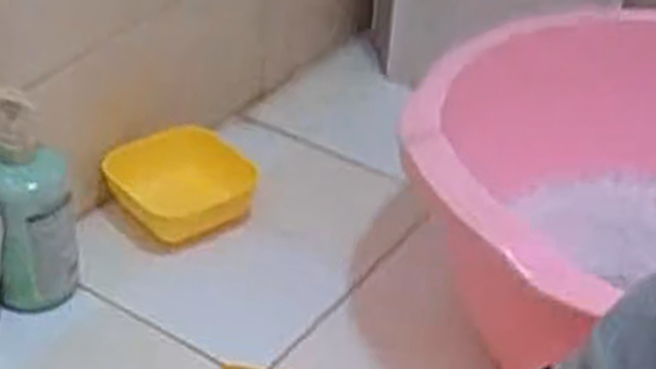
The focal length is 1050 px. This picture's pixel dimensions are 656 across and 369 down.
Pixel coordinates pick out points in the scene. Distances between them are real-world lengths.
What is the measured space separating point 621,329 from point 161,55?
2.855 ft

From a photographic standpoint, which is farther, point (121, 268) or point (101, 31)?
point (101, 31)

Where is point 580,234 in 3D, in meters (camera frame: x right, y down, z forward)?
(0.213, 0.043, 0.920)

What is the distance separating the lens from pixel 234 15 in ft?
3.96

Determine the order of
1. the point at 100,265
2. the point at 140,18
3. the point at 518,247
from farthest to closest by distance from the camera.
the point at 140,18 → the point at 100,265 → the point at 518,247

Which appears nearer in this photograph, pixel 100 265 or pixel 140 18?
pixel 100 265

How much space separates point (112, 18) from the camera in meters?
1.17

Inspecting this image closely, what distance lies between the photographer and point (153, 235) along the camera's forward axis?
0.89 meters

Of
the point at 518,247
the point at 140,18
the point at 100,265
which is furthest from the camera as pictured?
the point at 140,18

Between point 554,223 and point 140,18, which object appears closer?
point 554,223

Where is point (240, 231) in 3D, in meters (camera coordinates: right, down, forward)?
(-0.076, 0.040, 0.896)

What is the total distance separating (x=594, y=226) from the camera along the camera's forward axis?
921 millimetres

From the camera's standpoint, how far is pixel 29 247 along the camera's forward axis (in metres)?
0.77

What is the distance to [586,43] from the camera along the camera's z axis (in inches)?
36.88

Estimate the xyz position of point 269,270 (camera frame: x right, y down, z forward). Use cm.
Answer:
(-5.1, 7.4, 90.7)

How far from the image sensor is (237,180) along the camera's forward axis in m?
0.92

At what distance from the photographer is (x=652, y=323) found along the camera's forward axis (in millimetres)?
433

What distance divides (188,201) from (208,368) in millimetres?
182

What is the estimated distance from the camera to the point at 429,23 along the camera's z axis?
1.43 metres

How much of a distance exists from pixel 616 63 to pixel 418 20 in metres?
0.48

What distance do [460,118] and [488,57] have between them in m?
0.07

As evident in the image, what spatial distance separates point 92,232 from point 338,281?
0.713 ft

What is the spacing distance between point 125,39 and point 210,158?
32.4cm
